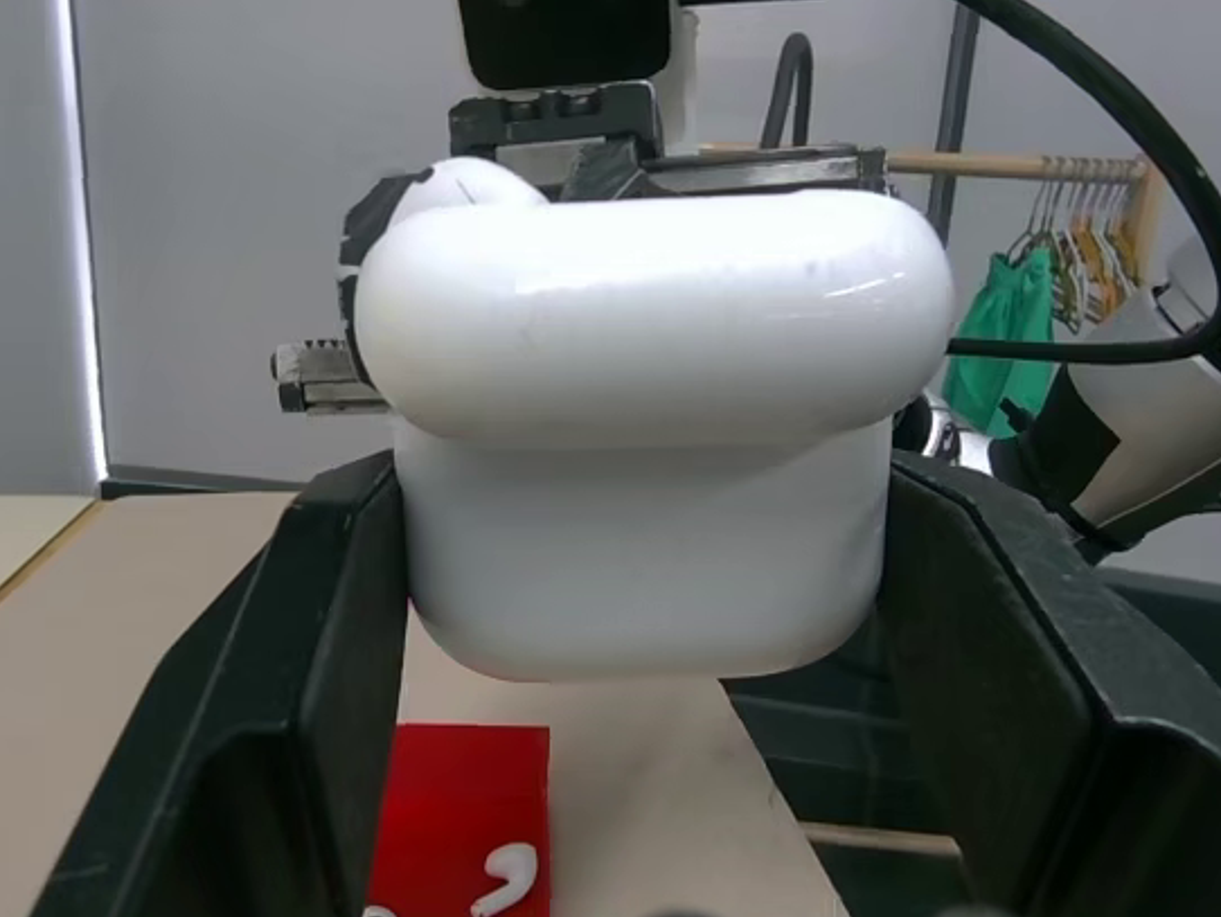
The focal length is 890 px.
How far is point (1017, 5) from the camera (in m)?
0.158
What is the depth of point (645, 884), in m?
0.283
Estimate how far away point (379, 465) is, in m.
0.095
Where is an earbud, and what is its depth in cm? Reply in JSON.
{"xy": [512, 864], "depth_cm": 28.9}
